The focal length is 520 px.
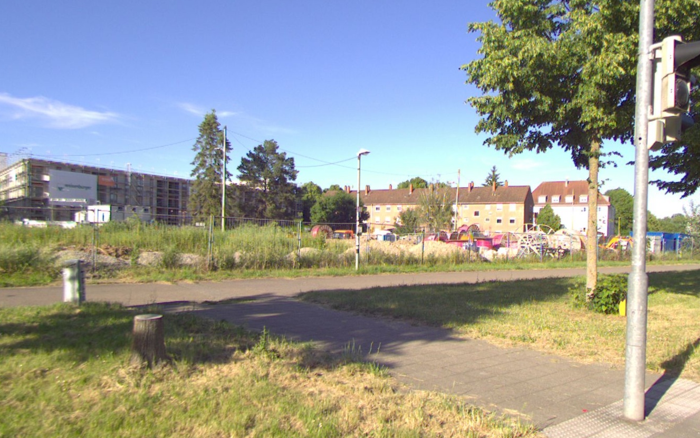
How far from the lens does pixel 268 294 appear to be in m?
12.6

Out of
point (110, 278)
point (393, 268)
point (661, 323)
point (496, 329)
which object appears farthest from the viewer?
point (393, 268)

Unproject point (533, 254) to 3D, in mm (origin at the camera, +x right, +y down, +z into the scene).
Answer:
(10754, 2014, 30418)

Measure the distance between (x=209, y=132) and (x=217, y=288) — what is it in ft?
230

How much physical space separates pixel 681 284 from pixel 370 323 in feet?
52.0

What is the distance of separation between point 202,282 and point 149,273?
214 centimetres

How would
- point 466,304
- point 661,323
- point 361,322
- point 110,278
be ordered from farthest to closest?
point 110,278, point 466,304, point 661,323, point 361,322

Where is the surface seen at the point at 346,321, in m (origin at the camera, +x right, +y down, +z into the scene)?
(-0.06, 1.66, 8.73)

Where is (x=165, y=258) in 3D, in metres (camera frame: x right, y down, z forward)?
(-5.85, 1.20, 16.67)

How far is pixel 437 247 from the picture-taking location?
30.9 m

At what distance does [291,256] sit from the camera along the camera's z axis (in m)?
19.7

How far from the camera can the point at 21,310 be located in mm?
8553

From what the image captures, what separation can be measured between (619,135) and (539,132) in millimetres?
1722

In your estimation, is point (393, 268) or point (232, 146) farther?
point (232, 146)

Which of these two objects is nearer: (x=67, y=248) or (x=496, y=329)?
(x=496, y=329)

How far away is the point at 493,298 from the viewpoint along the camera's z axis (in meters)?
13.0

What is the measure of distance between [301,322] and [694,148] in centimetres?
1523

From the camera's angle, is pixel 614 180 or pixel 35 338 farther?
pixel 614 180

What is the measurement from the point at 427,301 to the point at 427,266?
35.2 ft

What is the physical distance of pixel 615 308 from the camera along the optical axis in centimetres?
1147

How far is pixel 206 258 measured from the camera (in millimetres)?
17401

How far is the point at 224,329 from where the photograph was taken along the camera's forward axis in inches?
297

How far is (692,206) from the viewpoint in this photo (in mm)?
50951
